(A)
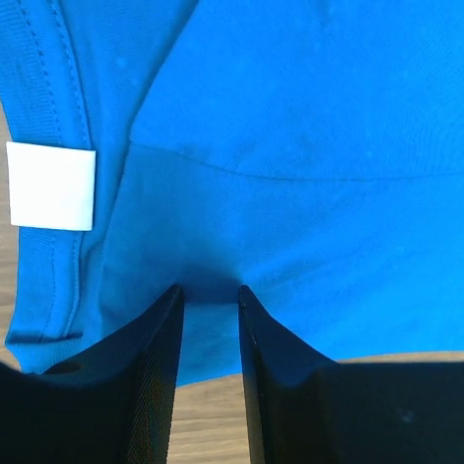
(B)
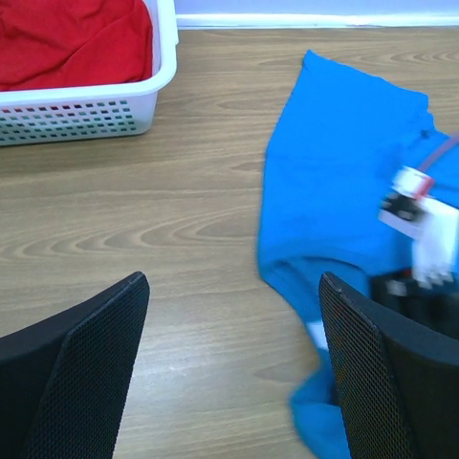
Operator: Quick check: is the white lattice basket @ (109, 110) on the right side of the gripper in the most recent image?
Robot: No
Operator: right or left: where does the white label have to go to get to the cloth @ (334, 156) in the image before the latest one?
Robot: Right
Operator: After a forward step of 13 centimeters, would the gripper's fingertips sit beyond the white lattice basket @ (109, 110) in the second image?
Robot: No
